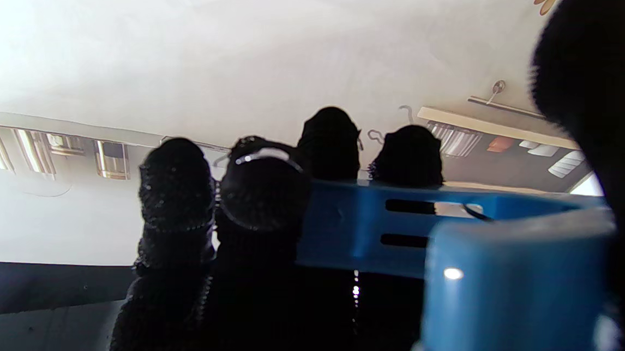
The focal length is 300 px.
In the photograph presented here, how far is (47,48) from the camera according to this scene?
0.484 metres

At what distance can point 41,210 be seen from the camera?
701 mm

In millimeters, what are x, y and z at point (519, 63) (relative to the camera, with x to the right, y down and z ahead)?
(468, -254, 662)

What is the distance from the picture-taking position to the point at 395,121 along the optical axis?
27.66 inches

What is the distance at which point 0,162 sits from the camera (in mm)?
587

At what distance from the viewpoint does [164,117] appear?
59.8cm

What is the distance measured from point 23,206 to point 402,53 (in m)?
0.919

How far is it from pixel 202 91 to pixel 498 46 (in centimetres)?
62.3

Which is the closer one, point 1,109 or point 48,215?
point 1,109

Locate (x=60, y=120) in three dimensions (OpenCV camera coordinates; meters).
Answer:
(-0.481, -0.106, 0.562)

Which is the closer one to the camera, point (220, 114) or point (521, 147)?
point (220, 114)

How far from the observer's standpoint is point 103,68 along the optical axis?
0.520 m

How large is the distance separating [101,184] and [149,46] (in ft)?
1.154

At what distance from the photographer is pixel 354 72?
0.607m

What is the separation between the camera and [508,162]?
2.854 ft

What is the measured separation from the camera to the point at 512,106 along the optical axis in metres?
0.734

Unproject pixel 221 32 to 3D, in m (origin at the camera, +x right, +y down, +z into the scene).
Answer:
(-0.160, -0.250, 0.515)

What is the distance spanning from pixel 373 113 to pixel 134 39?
0.484m

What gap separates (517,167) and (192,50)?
931mm

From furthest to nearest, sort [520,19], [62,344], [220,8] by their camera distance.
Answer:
[62,344]
[520,19]
[220,8]

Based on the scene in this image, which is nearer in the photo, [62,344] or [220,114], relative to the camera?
[220,114]

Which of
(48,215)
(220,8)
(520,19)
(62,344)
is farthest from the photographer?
(62,344)

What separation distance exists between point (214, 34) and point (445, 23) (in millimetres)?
438
